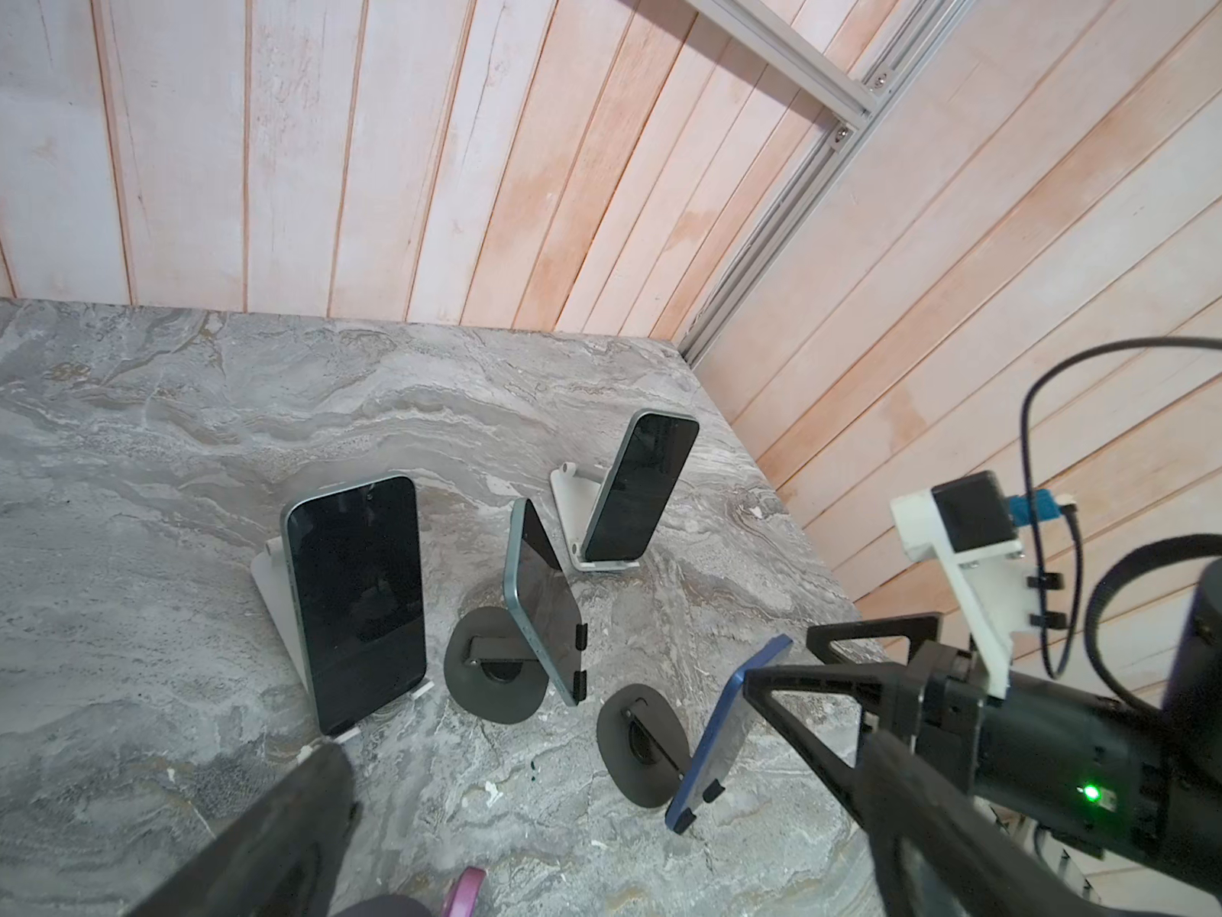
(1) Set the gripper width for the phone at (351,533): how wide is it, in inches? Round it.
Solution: 3 inches
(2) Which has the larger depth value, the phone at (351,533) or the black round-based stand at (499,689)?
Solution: The black round-based stand
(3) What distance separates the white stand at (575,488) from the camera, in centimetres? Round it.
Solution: 54 centimetres
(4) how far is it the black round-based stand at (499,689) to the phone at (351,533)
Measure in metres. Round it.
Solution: 0.17 metres
